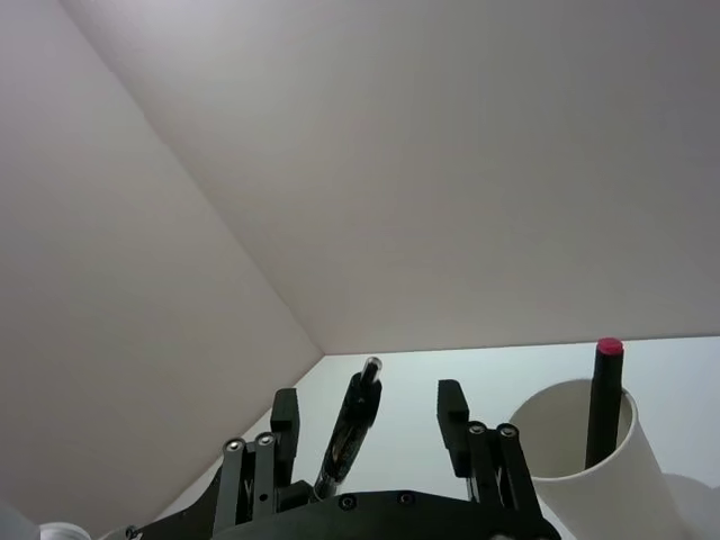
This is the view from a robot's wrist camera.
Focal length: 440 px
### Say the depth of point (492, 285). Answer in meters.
The camera is 0.543 m from point (492, 285).

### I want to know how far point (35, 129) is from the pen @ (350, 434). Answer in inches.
It comes to 31.0 in.

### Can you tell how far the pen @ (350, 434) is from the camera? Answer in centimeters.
15.8 cm.

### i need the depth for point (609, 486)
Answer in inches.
Approximately 9.6 in.

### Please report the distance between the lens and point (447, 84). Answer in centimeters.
Its depth is about 42.5 cm.

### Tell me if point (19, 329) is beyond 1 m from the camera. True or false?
false

